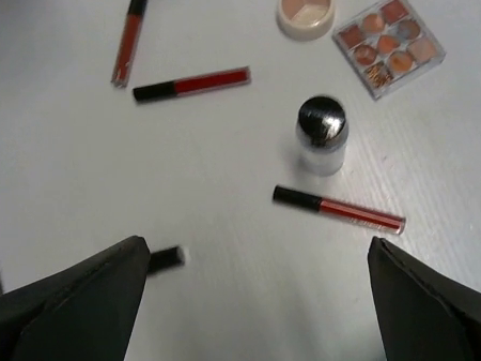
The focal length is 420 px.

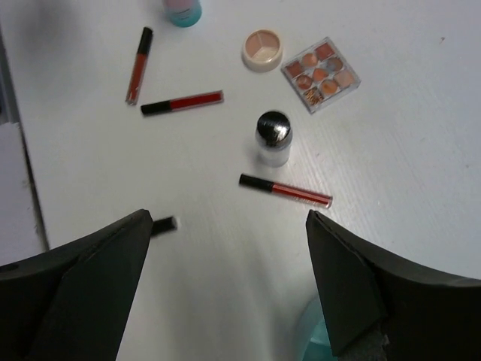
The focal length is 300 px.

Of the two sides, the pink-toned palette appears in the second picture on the right.
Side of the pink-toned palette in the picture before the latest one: right.
